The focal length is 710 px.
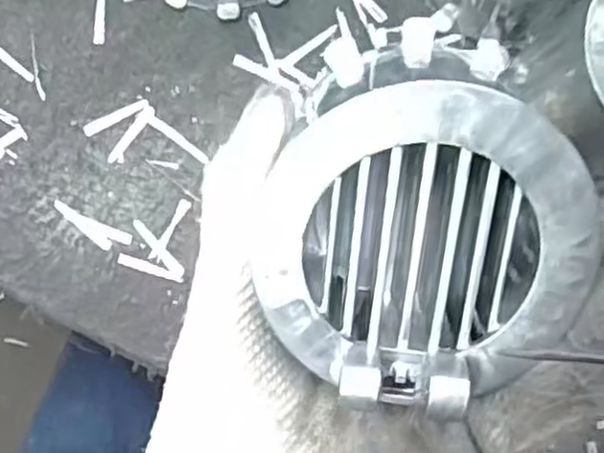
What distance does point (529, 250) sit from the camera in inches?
7.46

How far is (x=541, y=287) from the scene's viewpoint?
191 millimetres

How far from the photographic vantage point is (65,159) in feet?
1.215

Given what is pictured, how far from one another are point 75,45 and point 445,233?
26.7 centimetres

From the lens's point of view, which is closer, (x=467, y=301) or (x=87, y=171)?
(x=467, y=301)

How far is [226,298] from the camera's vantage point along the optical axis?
0.213 metres

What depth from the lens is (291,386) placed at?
20.5 centimetres

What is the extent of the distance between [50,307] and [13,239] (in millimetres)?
40

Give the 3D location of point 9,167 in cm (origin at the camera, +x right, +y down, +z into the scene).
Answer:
(-15.3, -3.0, 36.4)

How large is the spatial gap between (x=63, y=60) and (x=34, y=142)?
0.047 meters

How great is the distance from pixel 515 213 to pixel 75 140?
0.256m

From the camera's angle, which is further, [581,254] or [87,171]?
[87,171]

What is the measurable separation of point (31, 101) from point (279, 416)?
0.253 m

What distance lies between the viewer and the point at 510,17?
415mm

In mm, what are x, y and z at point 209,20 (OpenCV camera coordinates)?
(-51, -109, 400)

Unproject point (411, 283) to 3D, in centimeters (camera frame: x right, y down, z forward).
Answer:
(2.9, 1.6, 19.8)

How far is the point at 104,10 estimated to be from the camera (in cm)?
39.1

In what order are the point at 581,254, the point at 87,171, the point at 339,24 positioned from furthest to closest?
the point at 339,24 > the point at 87,171 > the point at 581,254

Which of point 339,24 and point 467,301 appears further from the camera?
point 339,24

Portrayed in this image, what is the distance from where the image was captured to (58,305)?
1.167 ft

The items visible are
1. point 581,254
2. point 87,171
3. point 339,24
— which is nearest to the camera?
point 581,254

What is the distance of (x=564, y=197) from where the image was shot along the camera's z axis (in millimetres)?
184

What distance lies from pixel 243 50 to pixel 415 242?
0.773 ft
